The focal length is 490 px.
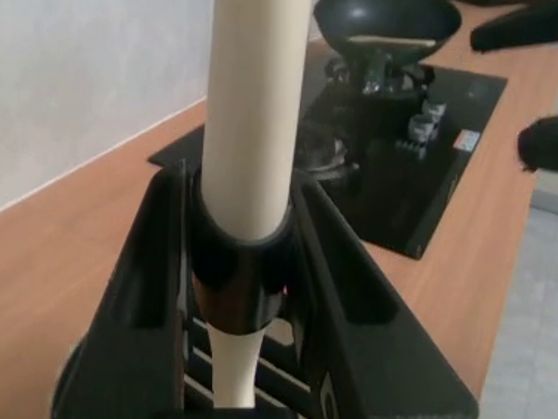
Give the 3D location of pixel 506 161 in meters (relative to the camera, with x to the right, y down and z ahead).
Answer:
(0.319, -0.069, 0.746)

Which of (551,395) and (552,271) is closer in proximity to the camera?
(551,395)

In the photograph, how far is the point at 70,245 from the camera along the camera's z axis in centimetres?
55.3

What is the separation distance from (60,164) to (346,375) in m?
0.661

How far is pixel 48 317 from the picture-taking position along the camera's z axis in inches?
18.21

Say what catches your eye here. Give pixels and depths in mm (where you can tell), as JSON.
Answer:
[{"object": "dark pan", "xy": [388, 20], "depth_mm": 967}, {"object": "cream handle", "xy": [254, 79]}]

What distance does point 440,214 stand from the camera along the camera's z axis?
0.624 meters

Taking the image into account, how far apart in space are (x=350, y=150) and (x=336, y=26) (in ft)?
1.073

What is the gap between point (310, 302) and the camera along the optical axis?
87mm

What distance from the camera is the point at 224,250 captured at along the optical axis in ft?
0.312

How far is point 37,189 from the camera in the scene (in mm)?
636

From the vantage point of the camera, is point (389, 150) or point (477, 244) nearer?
point (477, 244)

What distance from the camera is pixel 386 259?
553 millimetres

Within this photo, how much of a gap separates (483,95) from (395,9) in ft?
0.758

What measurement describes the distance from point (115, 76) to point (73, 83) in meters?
0.071

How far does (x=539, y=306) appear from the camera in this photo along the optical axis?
154.5cm

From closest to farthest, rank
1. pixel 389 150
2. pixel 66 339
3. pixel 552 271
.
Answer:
pixel 66 339 → pixel 389 150 → pixel 552 271

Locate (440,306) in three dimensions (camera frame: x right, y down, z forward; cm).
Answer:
(15.6, 9.6, 50.9)
